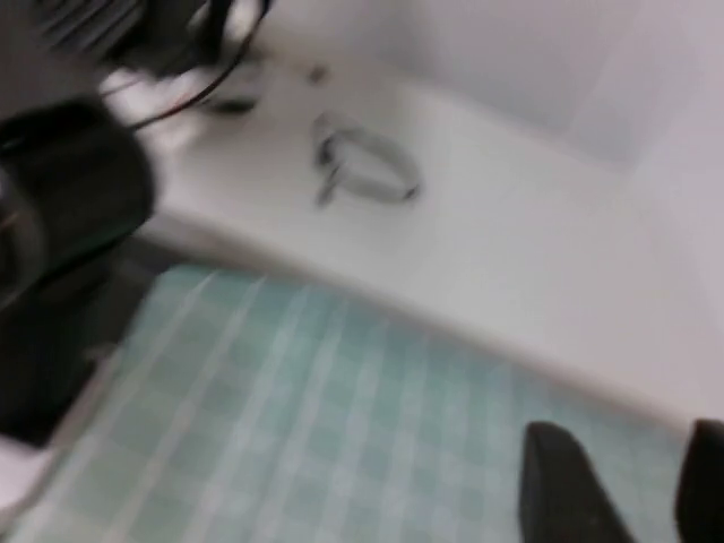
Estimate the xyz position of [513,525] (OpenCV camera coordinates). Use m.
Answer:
(0.093, 0.144, 0.403)

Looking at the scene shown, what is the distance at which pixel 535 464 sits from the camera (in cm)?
9.8

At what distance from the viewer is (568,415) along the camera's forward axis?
0.49 meters

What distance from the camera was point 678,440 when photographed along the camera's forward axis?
1.684ft

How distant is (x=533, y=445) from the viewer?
104 mm

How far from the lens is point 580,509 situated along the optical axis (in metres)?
0.08

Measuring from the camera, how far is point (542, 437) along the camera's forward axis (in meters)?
0.11

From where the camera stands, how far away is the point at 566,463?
0.315ft

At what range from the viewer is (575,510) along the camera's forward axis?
0.08 m

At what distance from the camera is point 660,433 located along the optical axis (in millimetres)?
516
